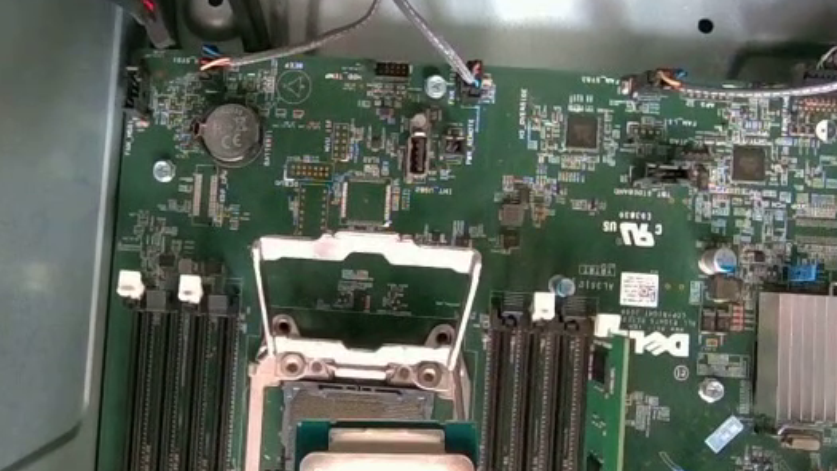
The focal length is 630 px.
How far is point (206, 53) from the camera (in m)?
0.209
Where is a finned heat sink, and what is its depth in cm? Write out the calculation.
Location: (801, 356)
Endpoints: (804, 422), (806, 295)
Size in pixels = √((806 − 804)² + (422 − 295)²) = 127 px
Real size ≈ 4.2 cm
Depth = focal length × real size / size in pixels = 630 × 4.2 / 127 = 20.8 cm
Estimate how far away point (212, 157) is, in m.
0.223
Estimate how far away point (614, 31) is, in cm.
23.7
